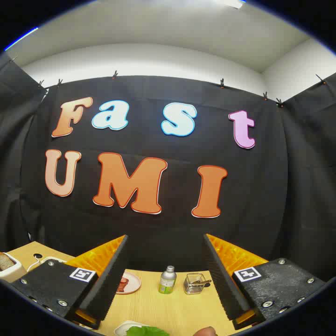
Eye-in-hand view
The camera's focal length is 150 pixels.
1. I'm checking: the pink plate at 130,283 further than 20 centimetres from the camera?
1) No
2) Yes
2)
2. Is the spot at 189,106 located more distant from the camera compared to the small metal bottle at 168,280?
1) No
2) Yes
2)
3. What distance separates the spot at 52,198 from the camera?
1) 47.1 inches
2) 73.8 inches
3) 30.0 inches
3)
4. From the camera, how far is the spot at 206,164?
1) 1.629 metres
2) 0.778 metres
2)
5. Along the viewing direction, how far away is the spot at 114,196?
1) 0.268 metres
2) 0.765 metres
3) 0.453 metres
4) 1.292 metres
2)
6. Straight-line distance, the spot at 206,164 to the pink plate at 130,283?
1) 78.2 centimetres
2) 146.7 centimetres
1)
